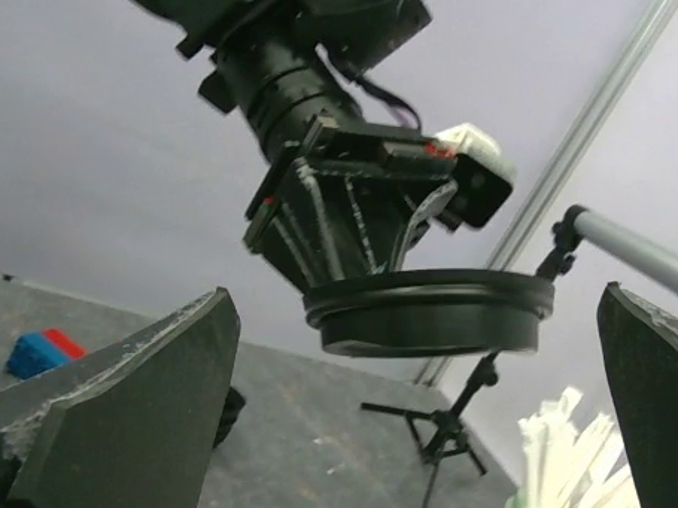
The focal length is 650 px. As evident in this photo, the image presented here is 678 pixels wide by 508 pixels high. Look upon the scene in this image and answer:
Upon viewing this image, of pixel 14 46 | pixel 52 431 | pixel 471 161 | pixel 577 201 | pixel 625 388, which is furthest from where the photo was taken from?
pixel 577 201

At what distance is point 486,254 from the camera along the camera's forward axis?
1046 millimetres

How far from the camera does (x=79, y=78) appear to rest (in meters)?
0.722

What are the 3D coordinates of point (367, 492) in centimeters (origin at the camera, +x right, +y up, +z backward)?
(3.2, -24.8, -68.0)

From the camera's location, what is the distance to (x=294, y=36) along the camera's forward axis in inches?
13.67

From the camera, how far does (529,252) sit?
102.4 cm

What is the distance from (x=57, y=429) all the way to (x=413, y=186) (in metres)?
0.258

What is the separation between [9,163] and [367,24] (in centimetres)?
54.5

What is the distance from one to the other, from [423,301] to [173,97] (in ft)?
2.099

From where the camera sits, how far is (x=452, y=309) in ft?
0.634

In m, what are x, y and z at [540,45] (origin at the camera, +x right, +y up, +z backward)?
(0.295, 0.305, -0.900)

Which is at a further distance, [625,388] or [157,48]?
[157,48]

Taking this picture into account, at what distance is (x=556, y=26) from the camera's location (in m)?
0.895

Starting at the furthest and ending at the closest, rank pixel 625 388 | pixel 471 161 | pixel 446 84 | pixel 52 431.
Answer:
pixel 446 84 → pixel 471 161 → pixel 625 388 → pixel 52 431

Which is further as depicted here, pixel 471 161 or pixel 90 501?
pixel 471 161

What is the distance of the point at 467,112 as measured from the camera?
910 mm

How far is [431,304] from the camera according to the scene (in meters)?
0.194

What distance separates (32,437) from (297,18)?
0.995 feet

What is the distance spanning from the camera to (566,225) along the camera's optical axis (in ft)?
2.306

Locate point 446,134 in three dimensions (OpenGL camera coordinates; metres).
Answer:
(0.063, 0.069, -0.366)

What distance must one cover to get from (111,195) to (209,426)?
0.705 metres

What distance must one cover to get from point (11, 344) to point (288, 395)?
0.297 meters

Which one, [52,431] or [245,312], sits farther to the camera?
[245,312]
